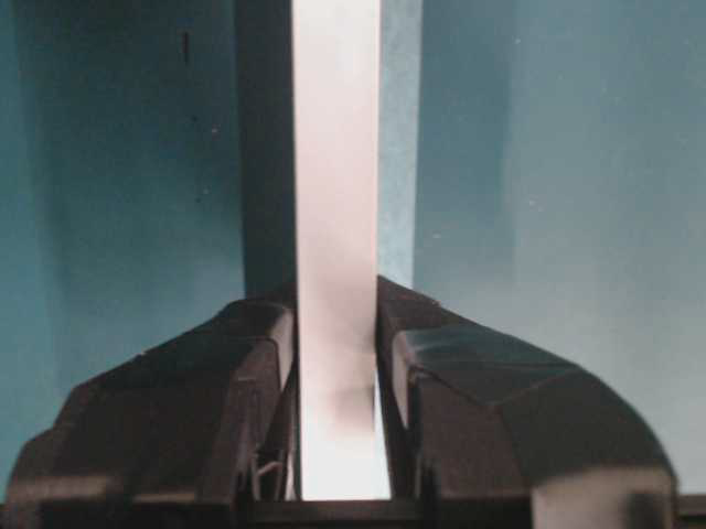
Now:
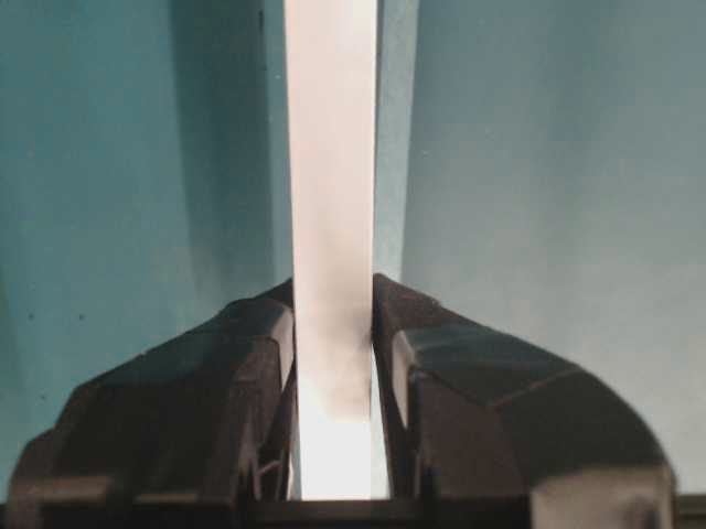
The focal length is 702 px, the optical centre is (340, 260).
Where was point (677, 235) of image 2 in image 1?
out of view
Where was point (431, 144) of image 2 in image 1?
[445, 249]
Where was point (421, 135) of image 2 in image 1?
[430, 234]
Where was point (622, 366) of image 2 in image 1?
out of view
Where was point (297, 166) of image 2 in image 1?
moved
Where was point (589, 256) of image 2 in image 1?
[688, 408]
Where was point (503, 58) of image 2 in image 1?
[547, 119]
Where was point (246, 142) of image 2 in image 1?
[169, 252]
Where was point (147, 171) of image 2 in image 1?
[21, 298]
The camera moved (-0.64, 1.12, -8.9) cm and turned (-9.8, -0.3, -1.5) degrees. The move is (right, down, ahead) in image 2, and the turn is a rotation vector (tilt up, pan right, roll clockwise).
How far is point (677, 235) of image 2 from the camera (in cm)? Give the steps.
Same point in image 1: out of view, so can't triangulate
Depth ≈ 27.1 cm
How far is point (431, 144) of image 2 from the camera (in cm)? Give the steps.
Same point in image 1: (445, 249)
Lens distortion: small
With the camera's turn undone = (445, 249) rotated by (9.8, 0.3, 1.5) degrees = (452, 130)
Disparity in x = 452 - 431 = 21 px
Pixels from centre = 452 - 340 = 112 px
Depth = (focal length × move right - pixels from centre × move ahead) / disparity = (702 × (-0.64) - 112 × (-8.9)) / 21 = (-449.28 - (-996.8)) / 21 = 547.52 / 21 = 26.1 cm
